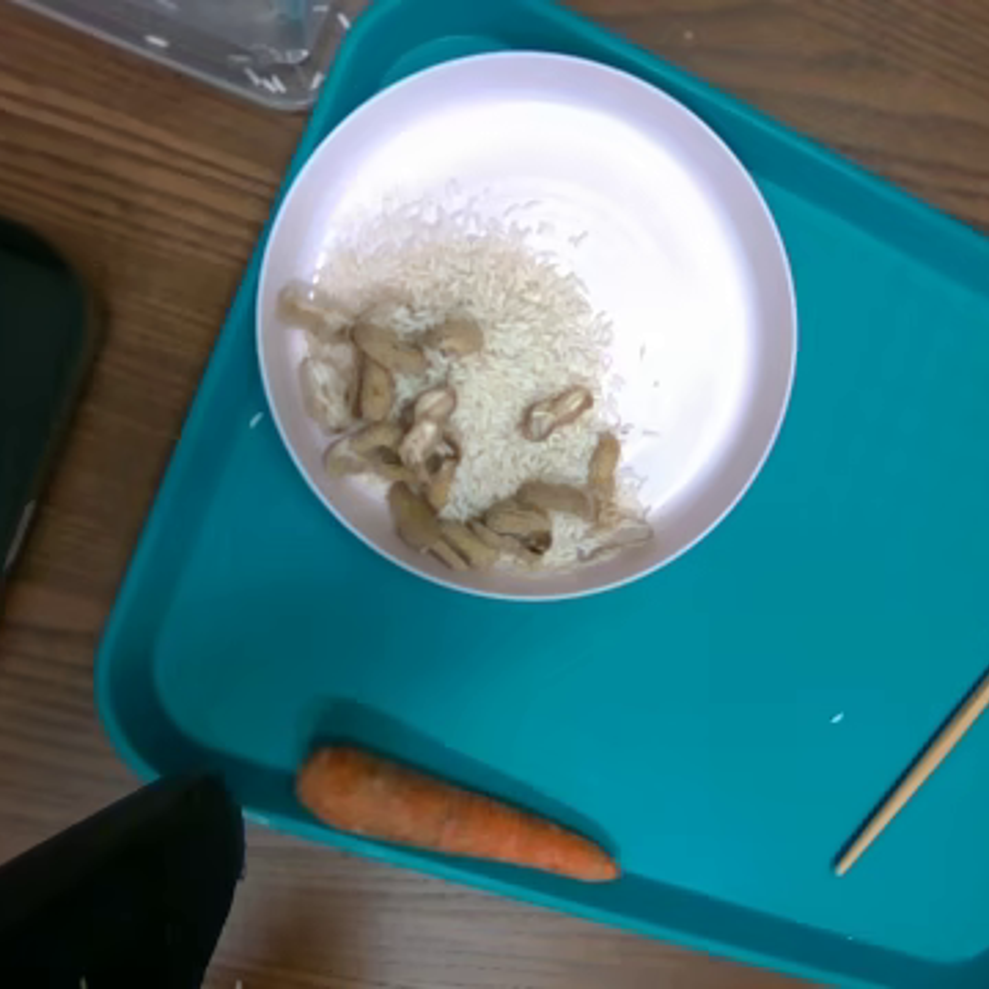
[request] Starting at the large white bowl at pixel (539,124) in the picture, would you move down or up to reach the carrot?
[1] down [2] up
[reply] 1
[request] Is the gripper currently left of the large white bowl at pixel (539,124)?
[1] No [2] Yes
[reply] 1
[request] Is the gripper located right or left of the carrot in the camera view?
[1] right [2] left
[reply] 1
